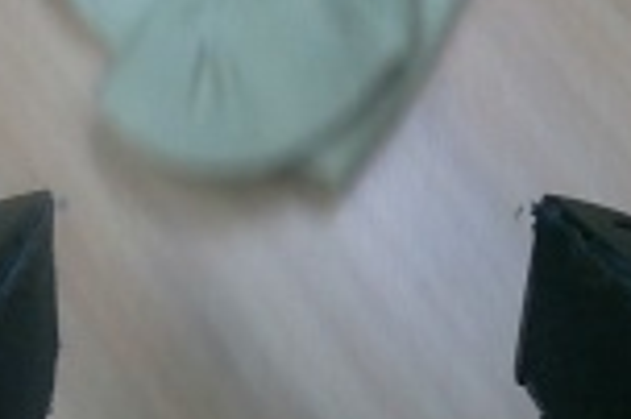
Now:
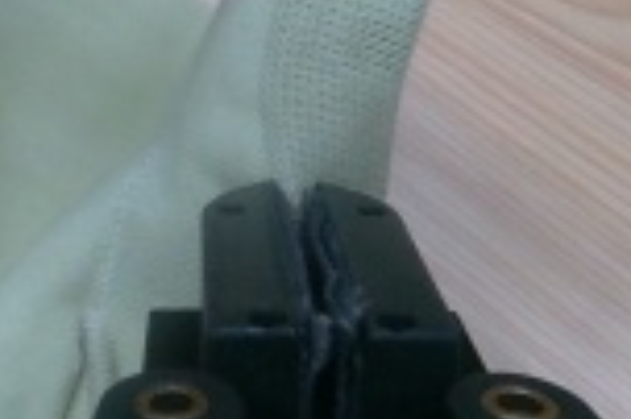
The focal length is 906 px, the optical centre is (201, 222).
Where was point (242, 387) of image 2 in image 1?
on the gripper
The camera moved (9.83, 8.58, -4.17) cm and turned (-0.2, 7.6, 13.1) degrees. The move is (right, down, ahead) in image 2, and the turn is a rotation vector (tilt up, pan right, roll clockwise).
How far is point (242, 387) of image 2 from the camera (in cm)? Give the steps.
Same point in image 1: it moves with the camera, so can't triangulate
Depth: about 7.6 cm
